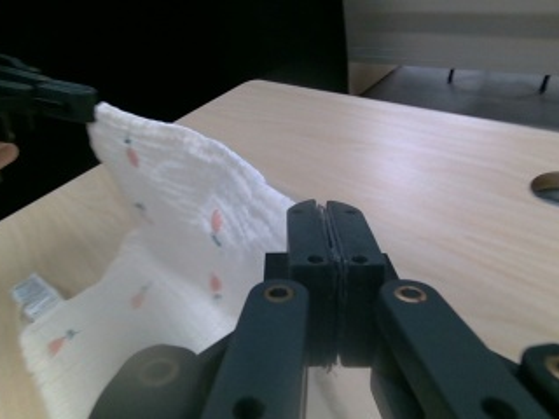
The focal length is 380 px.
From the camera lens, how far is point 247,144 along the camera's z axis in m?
0.519

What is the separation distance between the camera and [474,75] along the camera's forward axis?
5.927 feet

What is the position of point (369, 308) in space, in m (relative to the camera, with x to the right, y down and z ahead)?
(0.019, 0.020, 0.078)

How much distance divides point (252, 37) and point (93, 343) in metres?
0.949

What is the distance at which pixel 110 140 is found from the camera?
11.12 inches

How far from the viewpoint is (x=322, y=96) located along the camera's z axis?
0.575 meters

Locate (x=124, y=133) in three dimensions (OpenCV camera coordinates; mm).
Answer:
(-109, -54, 269)

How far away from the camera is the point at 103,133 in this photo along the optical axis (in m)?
0.285

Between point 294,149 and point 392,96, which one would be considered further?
point 392,96

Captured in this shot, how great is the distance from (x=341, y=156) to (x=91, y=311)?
0.299m

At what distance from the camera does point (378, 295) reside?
7.0 cm

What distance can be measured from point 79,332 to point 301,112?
1.280 ft

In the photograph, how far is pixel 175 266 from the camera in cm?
35.6

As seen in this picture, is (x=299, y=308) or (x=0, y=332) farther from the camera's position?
(x=0, y=332)

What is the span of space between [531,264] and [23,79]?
40.2cm

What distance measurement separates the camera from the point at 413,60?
1577mm

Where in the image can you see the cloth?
(180, 175)

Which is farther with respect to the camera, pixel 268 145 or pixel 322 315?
pixel 268 145
